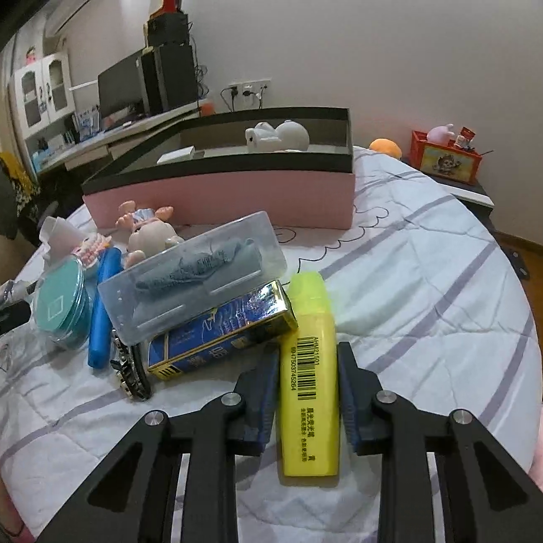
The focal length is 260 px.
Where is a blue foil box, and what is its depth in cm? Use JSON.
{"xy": [261, 315], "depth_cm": 10.5}
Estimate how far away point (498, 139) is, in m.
0.909
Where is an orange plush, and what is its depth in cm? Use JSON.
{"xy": [389, 148], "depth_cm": 92.0}
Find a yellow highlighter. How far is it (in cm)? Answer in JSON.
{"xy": [310, 393], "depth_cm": 9.5}
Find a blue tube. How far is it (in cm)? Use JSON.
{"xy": [110, 261], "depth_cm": 15.5}
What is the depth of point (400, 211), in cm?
20.6
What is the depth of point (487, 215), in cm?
91.0
